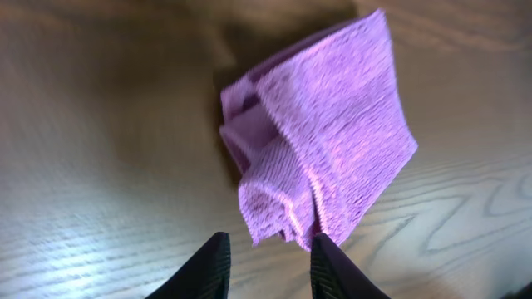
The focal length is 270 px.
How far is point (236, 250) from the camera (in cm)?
20.3
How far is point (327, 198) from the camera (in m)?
0.162
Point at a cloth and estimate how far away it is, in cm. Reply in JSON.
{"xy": [317, 136], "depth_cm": 15.1}
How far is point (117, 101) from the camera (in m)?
0.159
